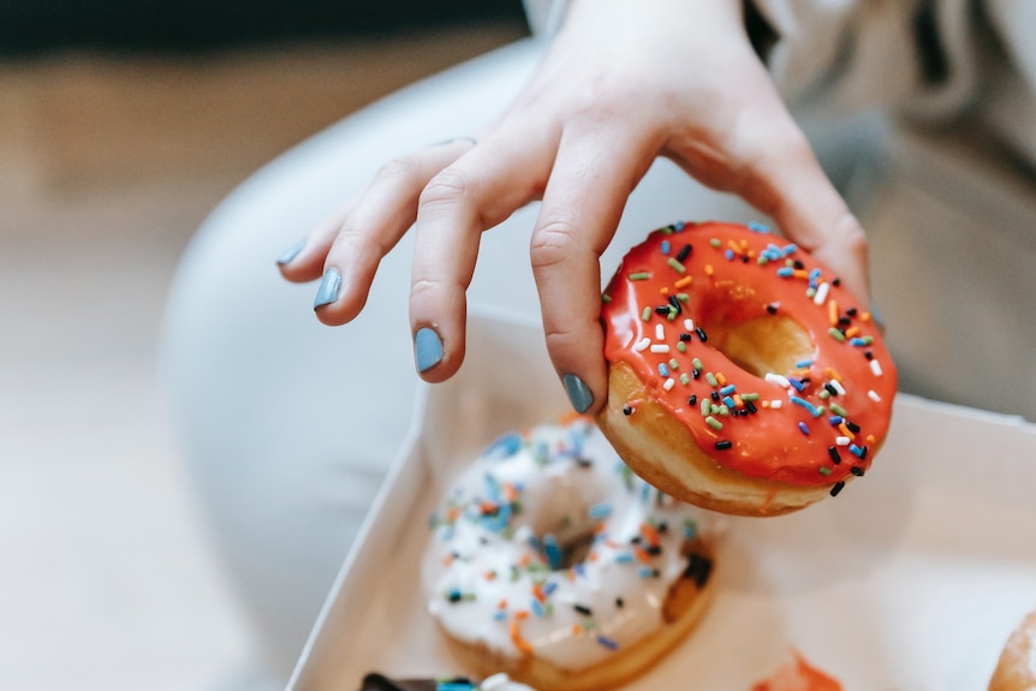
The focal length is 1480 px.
Prompt: What's the actual width across the orange glazed donut near (742, 371)? Roughly is fine.
Response: 8 cm

